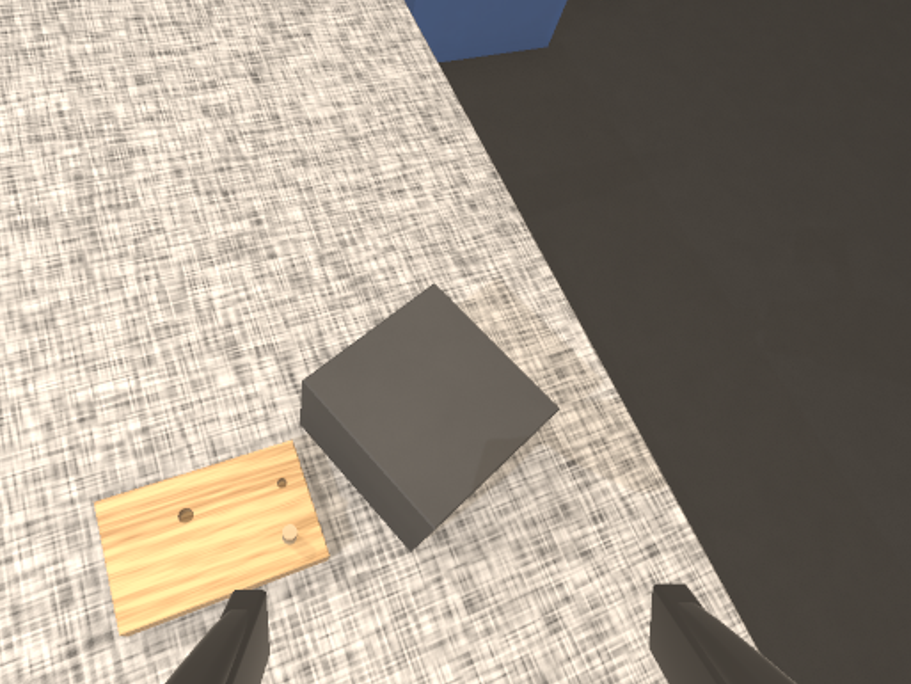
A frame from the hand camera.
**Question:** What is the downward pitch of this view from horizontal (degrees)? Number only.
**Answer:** 60

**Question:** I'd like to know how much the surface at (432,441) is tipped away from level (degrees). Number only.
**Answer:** 0

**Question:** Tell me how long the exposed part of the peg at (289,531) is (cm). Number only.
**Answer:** 1.2

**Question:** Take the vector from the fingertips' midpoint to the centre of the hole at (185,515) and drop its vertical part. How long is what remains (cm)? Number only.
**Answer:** 9.0

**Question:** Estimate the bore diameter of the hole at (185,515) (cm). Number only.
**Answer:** 0.6

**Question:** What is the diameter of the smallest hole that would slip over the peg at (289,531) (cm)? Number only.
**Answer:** 0.6

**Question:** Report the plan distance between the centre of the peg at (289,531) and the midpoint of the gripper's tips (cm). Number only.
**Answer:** 5.3

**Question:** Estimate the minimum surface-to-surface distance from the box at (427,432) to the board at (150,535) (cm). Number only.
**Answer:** 1.0

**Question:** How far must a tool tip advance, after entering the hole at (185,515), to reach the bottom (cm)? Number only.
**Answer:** 0.7

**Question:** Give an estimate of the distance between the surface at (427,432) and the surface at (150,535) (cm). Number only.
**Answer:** 11.5

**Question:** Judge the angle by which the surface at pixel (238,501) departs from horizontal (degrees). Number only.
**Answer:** 0

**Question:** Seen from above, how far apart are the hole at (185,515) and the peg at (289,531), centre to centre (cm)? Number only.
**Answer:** 4.2

